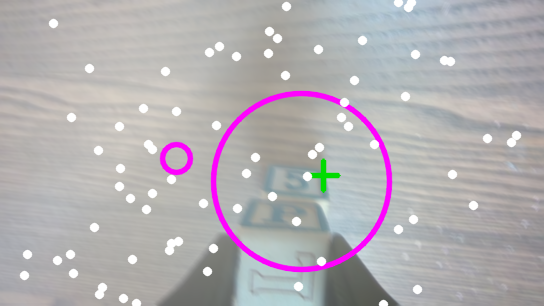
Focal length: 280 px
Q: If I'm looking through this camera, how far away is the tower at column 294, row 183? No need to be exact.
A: 5 inches
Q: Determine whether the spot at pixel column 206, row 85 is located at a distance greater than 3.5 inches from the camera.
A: yes
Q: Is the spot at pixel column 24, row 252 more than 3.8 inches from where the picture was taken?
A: yes
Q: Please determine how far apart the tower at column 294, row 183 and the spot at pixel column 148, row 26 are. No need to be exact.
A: 4 inches
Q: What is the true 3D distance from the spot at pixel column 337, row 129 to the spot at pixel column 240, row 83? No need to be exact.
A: 2 inches
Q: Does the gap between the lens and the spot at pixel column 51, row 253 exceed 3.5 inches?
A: yes
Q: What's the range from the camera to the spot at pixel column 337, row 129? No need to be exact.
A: 5 inches
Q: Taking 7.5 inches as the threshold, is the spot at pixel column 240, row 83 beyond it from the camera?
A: no
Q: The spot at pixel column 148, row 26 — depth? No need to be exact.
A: 5 inches
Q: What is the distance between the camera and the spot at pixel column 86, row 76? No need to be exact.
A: 5 inches
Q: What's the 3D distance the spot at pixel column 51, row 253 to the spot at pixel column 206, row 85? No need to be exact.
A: 7 inches
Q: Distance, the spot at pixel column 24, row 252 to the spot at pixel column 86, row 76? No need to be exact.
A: 6 inches
